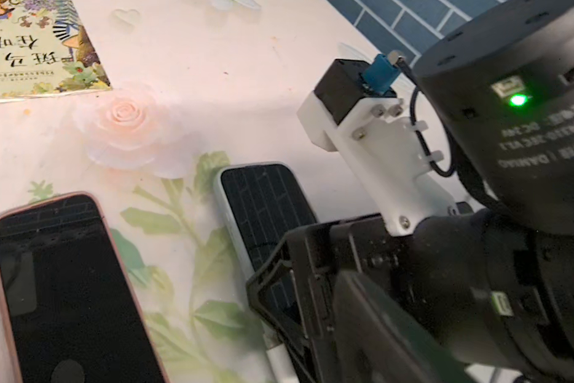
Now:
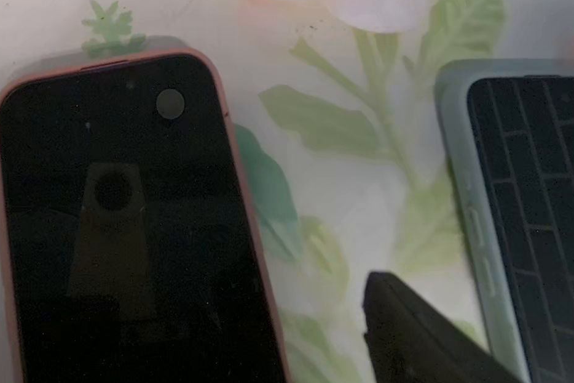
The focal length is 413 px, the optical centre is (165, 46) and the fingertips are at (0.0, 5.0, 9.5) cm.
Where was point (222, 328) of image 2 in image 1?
[114, 318]
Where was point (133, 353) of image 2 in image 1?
[69, 335]
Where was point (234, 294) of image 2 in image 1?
[116, 295]
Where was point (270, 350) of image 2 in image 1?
[140, 327]
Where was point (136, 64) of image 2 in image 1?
[58, 201]
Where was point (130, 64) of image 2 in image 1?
[55, 201]
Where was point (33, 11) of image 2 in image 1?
[2, 188]
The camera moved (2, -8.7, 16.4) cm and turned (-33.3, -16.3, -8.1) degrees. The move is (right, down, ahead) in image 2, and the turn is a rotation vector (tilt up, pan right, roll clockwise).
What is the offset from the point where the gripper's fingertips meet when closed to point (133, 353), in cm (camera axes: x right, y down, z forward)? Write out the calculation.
Match in image 1: (69, 335)
Lens distortion: small
Corrected for the turn = (69, 335) rotated by (33.3, 16.3, 8.1) degrees = (180, 49)
Disparity in y = 49 - 353 = -304 px
Pixels from centre = 49 - 46 = 3 px
Depth = (focal length × move down - pixels from centre × move ahead) / disparity = (413 × (-8.7) - 3 × 16.4) / (-304) = (-3593.1 - 49.2) / (-304) = -3642.3 / (-304) = 12.0 cm
Right of the camera ≈ -0.9 cm
Down from the camera ≈ 8.3 cm
Offset = (right, down, depth) - fingertips = (-0.9, 8.3, 12.0) - (0.0, 5.0, 9.5) = (-0.9, 3.3, 2.5) cm
Between the fingers? no
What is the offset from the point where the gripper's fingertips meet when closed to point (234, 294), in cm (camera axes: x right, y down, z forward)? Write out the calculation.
Match in image 1: (116, 295)
Lens distortion: small
Corrected for the turn = (116, 295) rotated by (33.3, 16.3, 8.1) degrees = (222, 30)
Disparity in y = 30 - 294 = -264 px
Pixels from centre = 30 - 46 = -16 px
Depth = (focal length × move down - pixels from centre × move ahead) / disparity = (413 × (-8.7) - (-16) × 16.4) / (-264) = (-3593.1 - (-262.4)) / (-264) = -3330.7 / (-264) = 12.6 cm
Right of the camera ≈ 2.1 cm
Down from the camera ≈ 7.0 cm
Offset = (right, down, depth) - fingertips = (2.1, 7.0, 12.6) - (0.0, 5.0, 9.5) = (2.1, 2.0, 3.1) cm
Between the fingers? no
